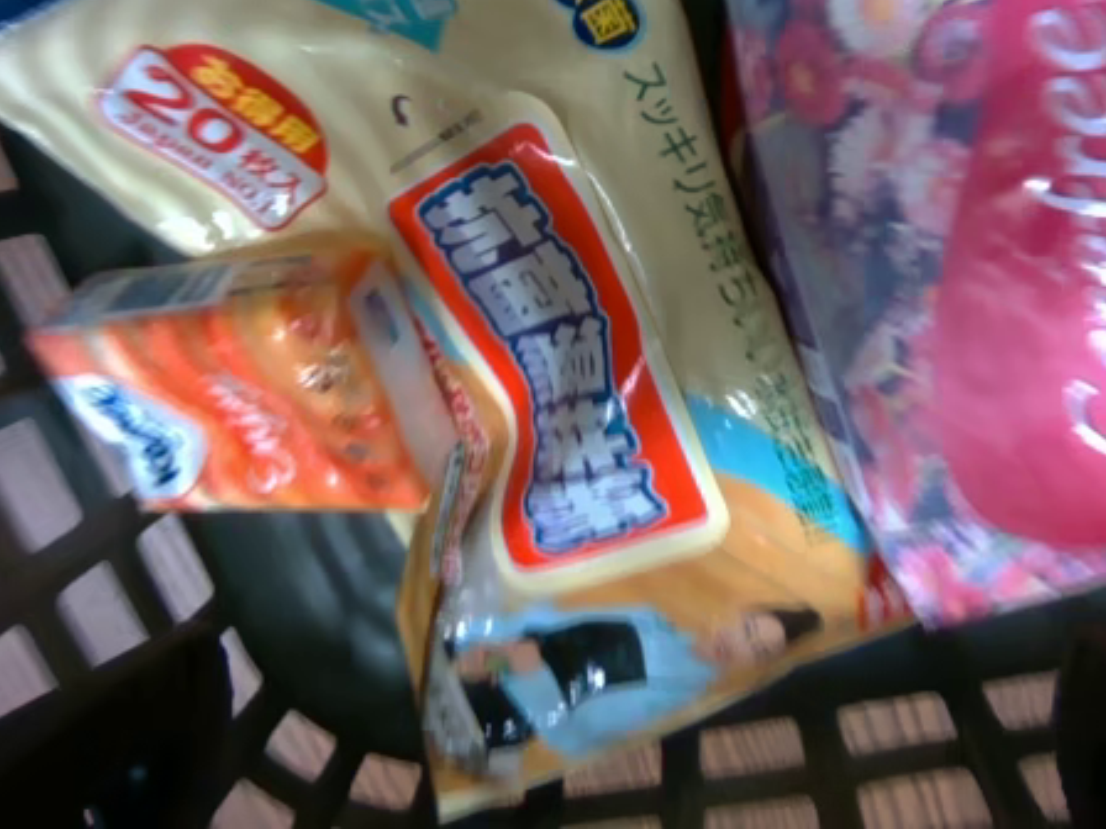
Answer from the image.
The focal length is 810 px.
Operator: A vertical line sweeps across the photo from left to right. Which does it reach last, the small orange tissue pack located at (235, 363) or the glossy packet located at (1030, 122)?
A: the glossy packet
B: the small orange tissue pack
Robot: A
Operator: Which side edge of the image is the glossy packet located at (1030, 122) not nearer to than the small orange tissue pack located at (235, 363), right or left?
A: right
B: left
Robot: B
